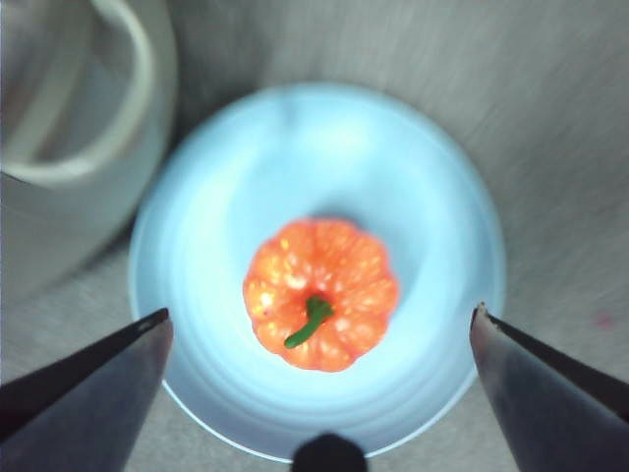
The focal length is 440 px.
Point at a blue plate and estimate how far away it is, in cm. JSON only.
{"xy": [225, 176], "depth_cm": 26.5}
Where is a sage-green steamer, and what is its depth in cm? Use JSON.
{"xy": [60, 117], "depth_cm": 15.8}
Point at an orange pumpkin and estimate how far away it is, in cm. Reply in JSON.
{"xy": [321, 293], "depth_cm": 20.7}
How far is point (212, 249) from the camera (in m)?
0.264
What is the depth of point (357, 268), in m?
0.206
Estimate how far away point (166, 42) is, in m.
0.226
